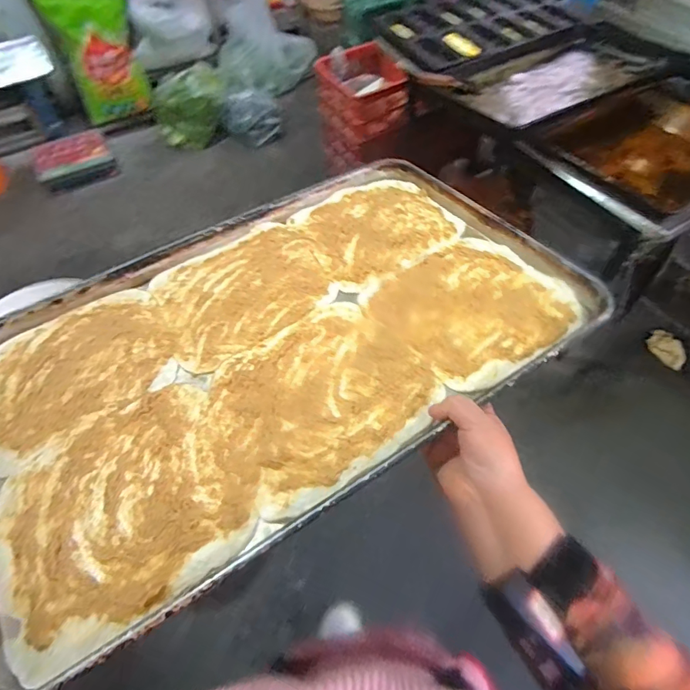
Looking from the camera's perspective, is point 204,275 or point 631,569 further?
point 631,569

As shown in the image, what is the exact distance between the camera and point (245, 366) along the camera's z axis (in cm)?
47.9

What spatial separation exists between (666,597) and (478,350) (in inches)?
73.78

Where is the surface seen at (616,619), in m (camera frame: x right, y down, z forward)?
(0.186, 0.188, 0.304)

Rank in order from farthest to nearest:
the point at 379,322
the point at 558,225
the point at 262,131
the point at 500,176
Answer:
1. the point at 262,131
2. the point at 500,176
3. the point at 558,225
4. the point at 379,322

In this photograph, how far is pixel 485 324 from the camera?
48.2 cm

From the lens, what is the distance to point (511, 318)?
0.48 metres

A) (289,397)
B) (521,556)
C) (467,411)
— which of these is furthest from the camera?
(289,397)

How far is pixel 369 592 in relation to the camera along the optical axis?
1333mm

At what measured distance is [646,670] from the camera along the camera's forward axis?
288 millimetres

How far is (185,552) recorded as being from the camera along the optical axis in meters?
0.36

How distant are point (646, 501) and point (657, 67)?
1498 mm

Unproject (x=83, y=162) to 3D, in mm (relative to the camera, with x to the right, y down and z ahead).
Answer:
(-1212, -853, 2286)

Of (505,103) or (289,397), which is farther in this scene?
(505,103)

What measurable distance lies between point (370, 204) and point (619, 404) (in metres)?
1.45

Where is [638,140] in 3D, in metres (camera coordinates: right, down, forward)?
(0.732, -0.508, 1.111)

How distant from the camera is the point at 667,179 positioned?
3.511 feet

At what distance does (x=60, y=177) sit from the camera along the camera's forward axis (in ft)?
7.51

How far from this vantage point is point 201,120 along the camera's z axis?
2.42 metres

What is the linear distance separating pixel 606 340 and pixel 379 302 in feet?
4.90

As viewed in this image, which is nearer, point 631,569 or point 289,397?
point 289,397

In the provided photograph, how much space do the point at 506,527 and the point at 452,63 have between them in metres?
1.45

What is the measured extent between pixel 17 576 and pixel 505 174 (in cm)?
226.0
